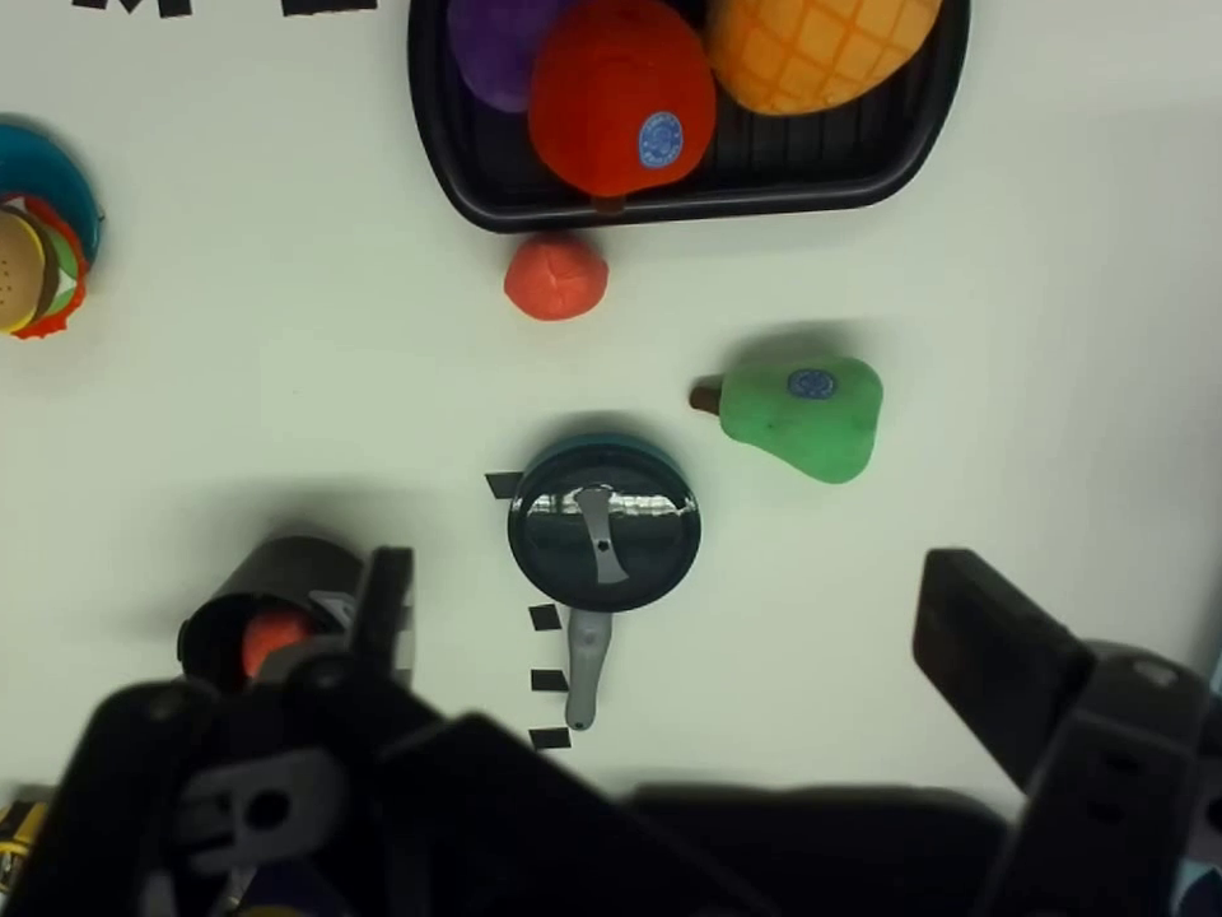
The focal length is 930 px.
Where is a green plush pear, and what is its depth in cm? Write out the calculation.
Position in the image: (807, 420)
Opposite edges: (719, 420), (877, 420)
Size in the image = 877 − 719 = 158 px
Real size ≈ 7.9 cm
Distance = focal length × real size ÷ size in the image = 930 × 7.9 ÷ 158 = 46.5 cm
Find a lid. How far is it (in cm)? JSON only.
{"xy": [607, 530], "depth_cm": 54.4}
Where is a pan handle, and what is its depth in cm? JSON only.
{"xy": [589, 664], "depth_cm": 60.9}
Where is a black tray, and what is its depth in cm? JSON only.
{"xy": [807, 158], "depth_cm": 46.7}
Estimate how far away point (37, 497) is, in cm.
62.7
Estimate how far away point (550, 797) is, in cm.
8.7
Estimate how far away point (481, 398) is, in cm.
55.5
